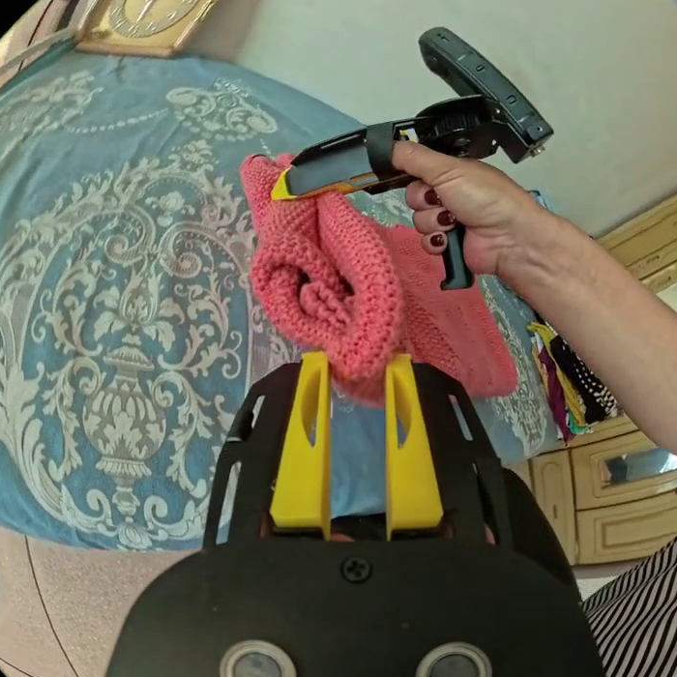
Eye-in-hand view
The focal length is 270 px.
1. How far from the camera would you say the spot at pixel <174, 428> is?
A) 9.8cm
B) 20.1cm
B)
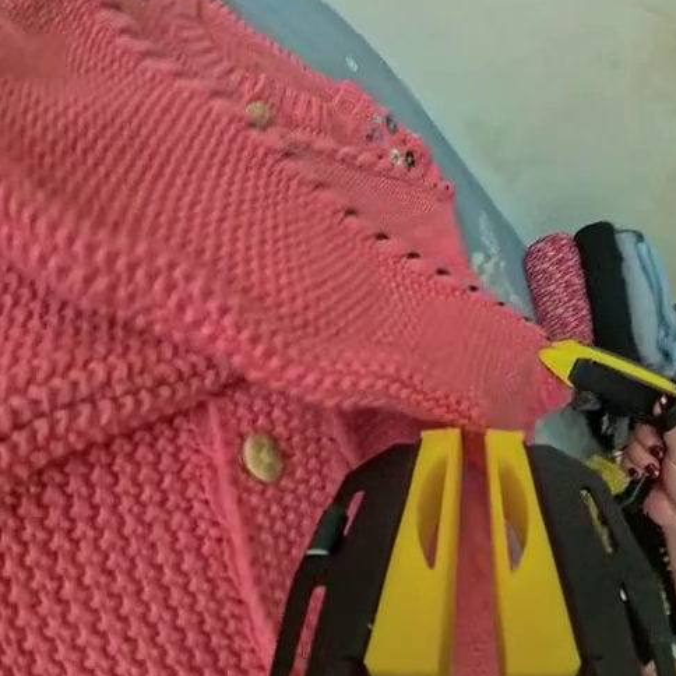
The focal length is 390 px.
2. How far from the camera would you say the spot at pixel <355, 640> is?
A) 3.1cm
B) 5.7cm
B)
